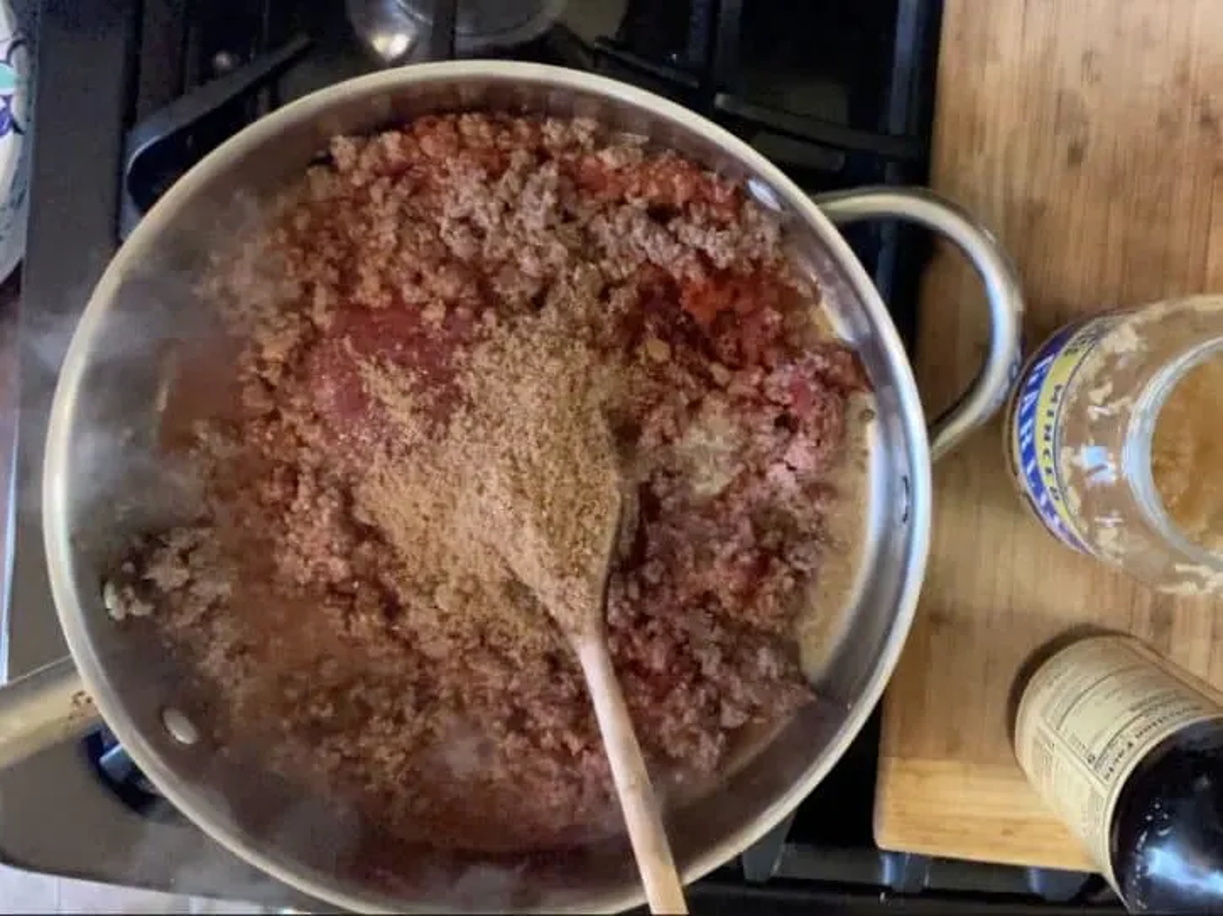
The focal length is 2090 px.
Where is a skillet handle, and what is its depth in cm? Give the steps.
Position in the image: (983, 267)
Endpoints: (906, 190), (1000, 403)
Apparent size = sqrt((1000 - 906)^2 + (403 - 190)^2) = 233 px
Actual size: about 8.2 cm
Depth = focal length * actual size / apparent size = 2090 * 8.2 / 233 = 73.6 cm
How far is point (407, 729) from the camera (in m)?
0.788
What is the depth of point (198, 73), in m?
0.786
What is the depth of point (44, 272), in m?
0.776
